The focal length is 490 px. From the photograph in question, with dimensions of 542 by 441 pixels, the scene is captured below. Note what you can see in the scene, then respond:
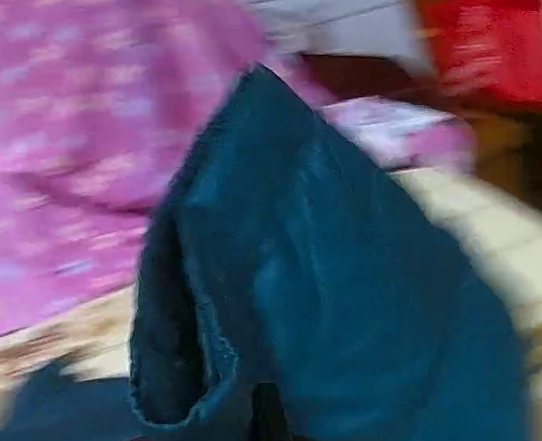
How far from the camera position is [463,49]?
0.964m

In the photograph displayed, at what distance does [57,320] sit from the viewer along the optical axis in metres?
0.682

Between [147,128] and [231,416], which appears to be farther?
[147,128]

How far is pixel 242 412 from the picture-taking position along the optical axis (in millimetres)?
89

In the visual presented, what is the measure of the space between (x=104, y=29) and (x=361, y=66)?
1.843 ft

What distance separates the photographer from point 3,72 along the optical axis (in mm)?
875

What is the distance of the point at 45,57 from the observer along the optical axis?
0.868m

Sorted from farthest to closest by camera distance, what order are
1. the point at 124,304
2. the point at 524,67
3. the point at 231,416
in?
1. the point at 524,67
2. the point at 124,304
3. the point at 231,416

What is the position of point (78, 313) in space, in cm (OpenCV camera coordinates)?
(-28.8, 13.7, 68.4)

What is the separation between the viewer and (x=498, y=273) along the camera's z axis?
17.66 inches

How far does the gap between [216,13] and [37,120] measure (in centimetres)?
41.5

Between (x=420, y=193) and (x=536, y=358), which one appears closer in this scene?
(x=536, y=358)

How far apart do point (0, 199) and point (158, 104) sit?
14.53 inches

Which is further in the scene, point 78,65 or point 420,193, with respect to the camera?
point 78,65

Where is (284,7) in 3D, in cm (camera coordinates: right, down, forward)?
(4.3, -49.8, 107.0)

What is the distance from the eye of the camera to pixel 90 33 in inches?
33.96

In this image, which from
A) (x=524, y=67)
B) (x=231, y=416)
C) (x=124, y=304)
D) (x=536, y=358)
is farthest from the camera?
(x=524, y=67)

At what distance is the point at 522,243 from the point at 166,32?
0.716 m

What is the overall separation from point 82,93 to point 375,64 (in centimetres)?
64.0

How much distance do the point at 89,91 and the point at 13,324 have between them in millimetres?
467

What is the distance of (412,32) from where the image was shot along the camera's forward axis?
3.751ft

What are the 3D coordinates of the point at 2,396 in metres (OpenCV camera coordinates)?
(-0.322, 0.210, 0.499)

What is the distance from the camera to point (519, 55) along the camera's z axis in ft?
2.761
